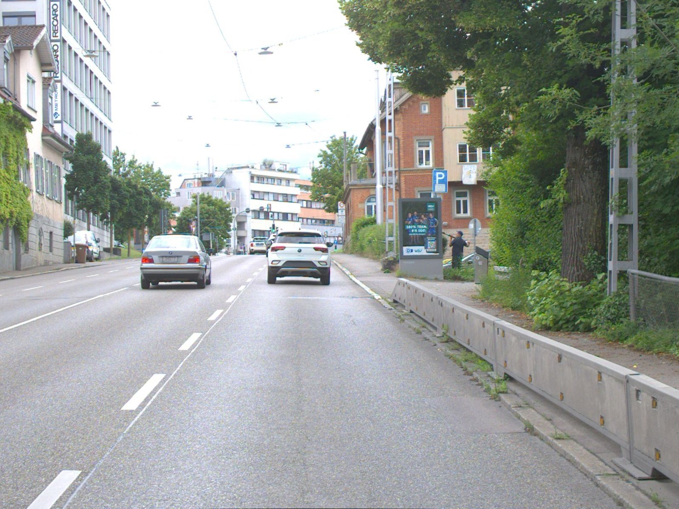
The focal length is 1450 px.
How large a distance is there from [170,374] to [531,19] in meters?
11.4

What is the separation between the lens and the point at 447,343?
19.4m

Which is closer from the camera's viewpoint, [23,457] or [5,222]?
[23,457]

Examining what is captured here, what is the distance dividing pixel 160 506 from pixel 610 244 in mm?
13795

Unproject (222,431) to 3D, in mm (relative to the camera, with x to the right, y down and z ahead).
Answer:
(-886, 1331, 11021)

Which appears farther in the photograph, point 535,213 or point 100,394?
point 535,213

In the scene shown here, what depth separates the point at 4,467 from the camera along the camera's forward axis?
9.22 m

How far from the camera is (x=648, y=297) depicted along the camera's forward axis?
18.5 metres

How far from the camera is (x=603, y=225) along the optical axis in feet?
68.5

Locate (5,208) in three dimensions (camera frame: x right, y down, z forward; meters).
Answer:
(-12.64, -1.72, 54.74)

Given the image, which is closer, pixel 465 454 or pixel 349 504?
pixel 349 504

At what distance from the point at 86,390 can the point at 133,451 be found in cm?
384

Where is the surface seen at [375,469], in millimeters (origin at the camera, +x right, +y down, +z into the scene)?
(231, 1372, 9326)

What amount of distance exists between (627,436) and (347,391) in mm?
4860

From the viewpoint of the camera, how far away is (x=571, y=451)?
32.3 ft

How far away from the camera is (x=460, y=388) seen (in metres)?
14.3

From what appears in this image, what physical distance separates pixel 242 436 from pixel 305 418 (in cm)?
103

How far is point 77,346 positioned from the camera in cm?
1867

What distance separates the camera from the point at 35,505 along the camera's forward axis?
26.3 ft

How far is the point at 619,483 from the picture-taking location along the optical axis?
867 centimetres

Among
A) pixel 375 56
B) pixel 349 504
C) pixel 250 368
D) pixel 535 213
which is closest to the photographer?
pixel 349 504

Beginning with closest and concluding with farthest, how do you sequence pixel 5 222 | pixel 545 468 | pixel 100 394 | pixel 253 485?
pixel 253 485
pixel 545 468
pixel 100 394
pixel 5 222

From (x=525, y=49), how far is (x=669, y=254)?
20.3ft
